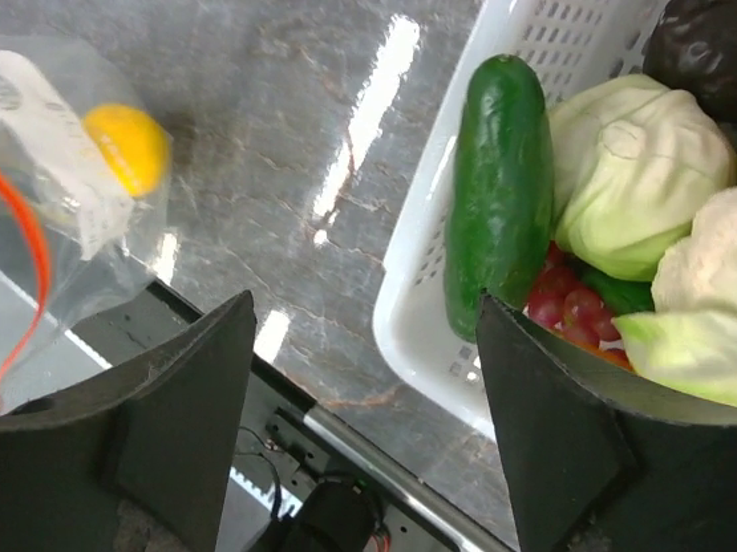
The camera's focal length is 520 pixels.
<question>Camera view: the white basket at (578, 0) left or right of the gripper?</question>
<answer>Right</answer>
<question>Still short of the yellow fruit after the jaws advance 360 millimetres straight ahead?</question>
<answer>No</answer>
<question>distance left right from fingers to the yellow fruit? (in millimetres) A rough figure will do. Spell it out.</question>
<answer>Left by one hundred seventy-five millimetres</answer>
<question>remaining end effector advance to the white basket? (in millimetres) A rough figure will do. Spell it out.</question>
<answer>One hundred forty-five millimetres</answer>
